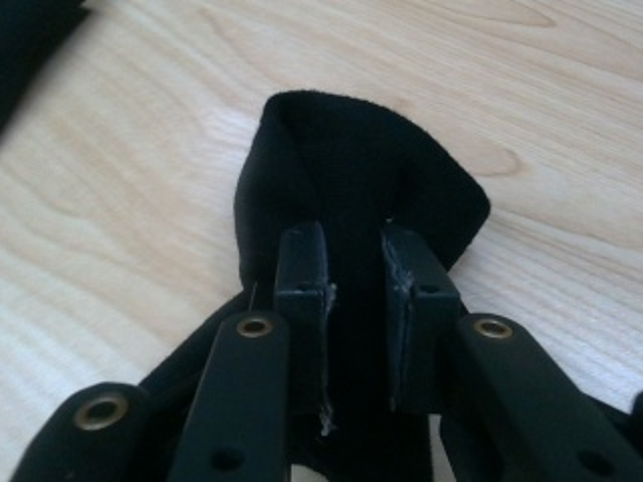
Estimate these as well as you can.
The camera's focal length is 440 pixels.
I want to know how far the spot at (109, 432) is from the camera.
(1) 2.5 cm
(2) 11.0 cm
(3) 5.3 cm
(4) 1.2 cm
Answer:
3
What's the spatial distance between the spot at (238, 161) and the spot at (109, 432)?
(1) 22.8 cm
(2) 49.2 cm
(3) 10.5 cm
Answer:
3
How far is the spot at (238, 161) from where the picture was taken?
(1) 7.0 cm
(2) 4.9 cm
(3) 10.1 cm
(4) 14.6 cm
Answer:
4
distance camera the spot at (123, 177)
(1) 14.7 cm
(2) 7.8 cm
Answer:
1
